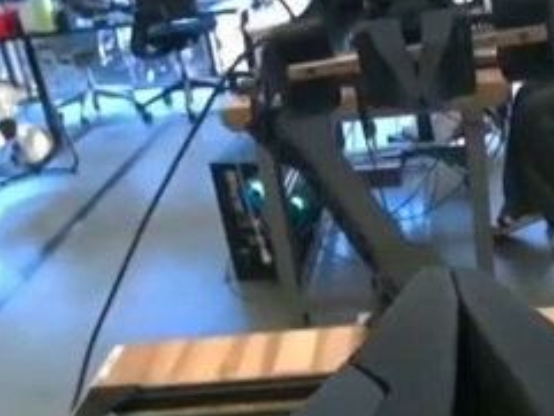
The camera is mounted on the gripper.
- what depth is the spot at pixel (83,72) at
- 195.9 inches
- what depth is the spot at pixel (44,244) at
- 145.6 inches
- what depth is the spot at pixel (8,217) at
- 161.3 inches
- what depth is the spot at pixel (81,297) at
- 123.3 inches
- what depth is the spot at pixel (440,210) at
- 116.5 inches
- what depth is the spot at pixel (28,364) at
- 107.6 inches
